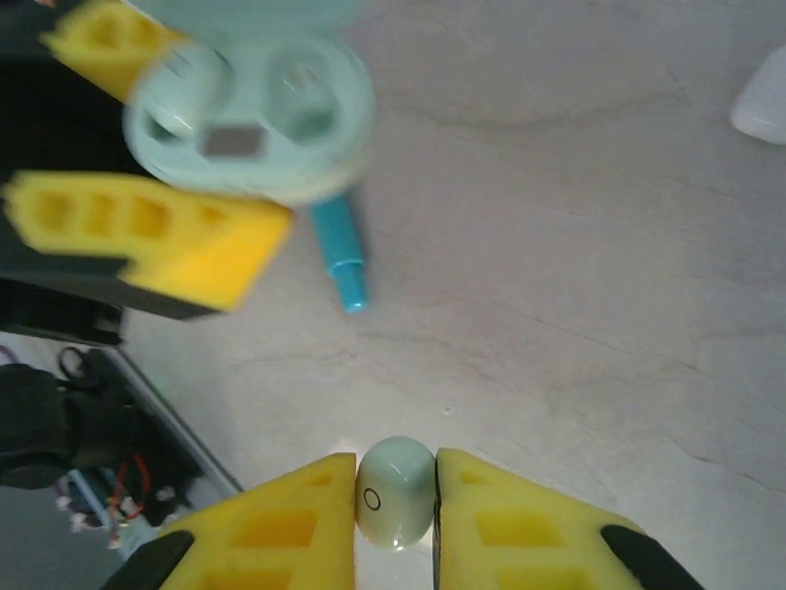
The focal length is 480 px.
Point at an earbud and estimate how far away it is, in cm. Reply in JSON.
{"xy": [396, 495], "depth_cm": 8.1}
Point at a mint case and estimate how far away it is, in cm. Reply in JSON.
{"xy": [252, 117], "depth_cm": 10.6}
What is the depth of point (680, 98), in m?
0.329
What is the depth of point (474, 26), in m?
0.407
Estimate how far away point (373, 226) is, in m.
0.408
